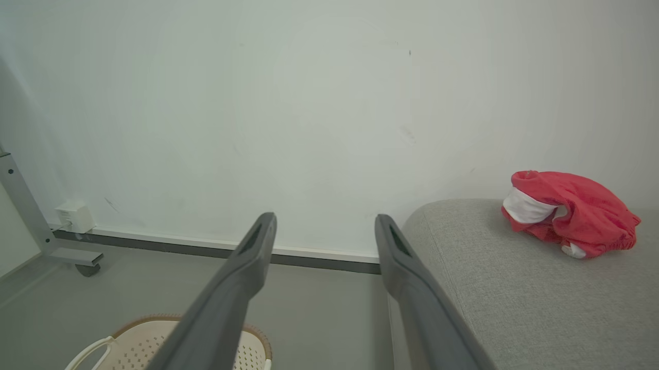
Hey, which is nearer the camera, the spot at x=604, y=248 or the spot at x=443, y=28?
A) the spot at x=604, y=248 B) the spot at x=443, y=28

A

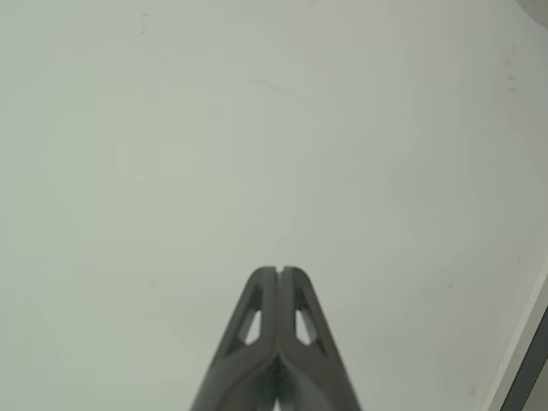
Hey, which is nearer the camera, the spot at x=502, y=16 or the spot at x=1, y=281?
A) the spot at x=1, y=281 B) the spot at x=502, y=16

B

